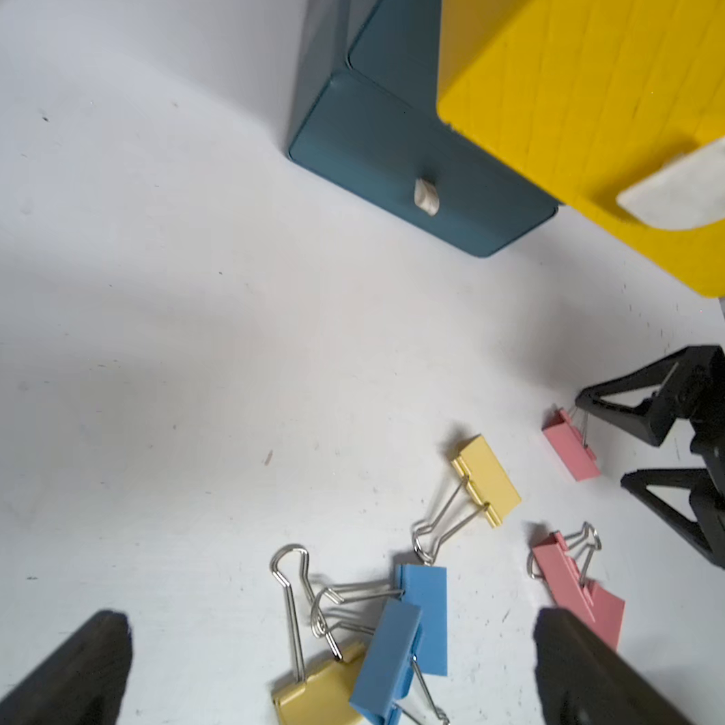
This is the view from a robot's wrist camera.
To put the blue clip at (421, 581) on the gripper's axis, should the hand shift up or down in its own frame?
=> down
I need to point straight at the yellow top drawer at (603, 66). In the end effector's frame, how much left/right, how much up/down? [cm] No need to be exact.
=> right: 8 centimeters, up: 10 centimeters
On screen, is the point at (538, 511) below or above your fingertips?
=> above
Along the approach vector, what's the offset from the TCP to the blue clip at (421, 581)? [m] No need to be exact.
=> 0.12 meters
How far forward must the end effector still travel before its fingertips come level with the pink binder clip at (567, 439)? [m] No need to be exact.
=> 0.24 meters
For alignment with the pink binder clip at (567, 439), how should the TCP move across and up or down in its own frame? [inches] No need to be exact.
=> right: 7 inches, down: 5 inches
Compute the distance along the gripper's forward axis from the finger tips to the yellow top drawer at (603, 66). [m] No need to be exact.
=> 0.09 meters
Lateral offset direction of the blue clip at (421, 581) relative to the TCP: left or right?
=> right
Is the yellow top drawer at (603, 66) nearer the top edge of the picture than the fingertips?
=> yes
